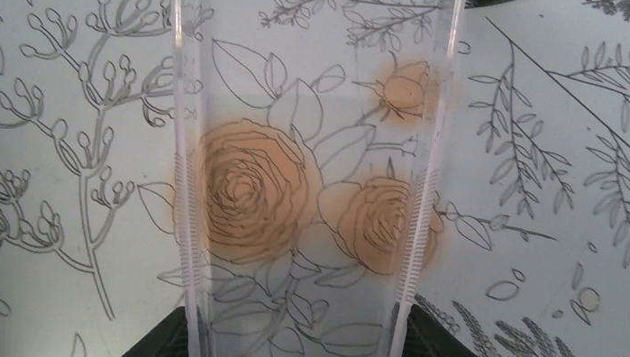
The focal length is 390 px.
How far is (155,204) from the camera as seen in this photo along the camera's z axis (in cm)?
10.1

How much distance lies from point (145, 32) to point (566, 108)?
125 mm

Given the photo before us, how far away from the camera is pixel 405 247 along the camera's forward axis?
0.104 m

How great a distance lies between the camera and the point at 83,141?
103mm

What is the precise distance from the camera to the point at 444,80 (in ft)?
0.380

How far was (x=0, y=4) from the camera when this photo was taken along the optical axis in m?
0.109

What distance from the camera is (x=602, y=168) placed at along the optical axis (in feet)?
0.374

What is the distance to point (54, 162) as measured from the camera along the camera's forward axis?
3.98 inches

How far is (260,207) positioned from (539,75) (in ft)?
0.298

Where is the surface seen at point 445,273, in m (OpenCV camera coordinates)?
(0.035, 0.025, 0.104)

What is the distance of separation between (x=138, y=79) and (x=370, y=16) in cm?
7.0

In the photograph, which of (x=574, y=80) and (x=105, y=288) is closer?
(x=105, y=288)

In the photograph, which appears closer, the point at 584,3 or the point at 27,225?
the point at 27,225

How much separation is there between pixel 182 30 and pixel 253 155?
4.3cm

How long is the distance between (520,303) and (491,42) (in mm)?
75

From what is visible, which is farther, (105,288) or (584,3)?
(584,3)

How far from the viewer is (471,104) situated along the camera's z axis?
0.377 feet

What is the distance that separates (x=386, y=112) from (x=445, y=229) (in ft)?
0.119

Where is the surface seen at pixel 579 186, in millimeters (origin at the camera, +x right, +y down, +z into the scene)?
(74, 2, 112)

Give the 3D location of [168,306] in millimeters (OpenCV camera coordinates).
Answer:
(-38, 33, 96)

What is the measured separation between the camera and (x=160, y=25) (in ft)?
0.368
